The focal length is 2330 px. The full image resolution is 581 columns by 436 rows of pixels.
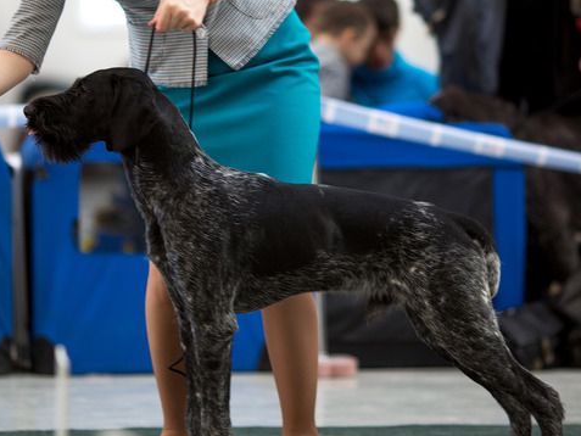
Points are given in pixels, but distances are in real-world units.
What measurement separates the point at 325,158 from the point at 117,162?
86 centimetres

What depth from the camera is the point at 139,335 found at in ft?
28.6

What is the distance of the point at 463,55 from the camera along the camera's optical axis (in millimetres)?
10400

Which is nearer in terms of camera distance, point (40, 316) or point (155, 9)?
point (155, 9)

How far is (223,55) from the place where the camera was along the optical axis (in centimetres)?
515

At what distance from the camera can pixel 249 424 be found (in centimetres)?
677

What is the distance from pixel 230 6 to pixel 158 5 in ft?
0.96

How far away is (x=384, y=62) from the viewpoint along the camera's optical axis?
11.4m

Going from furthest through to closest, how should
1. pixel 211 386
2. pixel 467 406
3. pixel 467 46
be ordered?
pixel 467 46, pixel 467 406, pixel 211 386

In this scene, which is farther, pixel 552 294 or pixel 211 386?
pixel 552 294

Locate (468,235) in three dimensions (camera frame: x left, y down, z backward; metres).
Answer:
(-0.38, 0.04, -5.03)

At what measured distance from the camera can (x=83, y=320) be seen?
8.69 metres

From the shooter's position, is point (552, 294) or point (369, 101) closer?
point (552, 294)

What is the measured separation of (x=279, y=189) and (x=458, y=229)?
39 centimetres

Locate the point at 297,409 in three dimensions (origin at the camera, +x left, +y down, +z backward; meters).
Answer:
(-0.02, 0.43, -5.21)

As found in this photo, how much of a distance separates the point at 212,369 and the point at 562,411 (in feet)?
2.47

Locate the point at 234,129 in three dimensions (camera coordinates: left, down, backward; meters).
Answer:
(0.13, -0.20, -5.27)

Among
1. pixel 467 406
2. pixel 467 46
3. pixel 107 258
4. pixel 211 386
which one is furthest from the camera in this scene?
pixel 467 46

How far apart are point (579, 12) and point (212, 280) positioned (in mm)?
5413

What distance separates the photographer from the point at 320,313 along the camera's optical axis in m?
8.97

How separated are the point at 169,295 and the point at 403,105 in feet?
15.3

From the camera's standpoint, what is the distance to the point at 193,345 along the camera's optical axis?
479cm

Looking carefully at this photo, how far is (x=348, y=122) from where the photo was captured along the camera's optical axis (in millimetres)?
8737
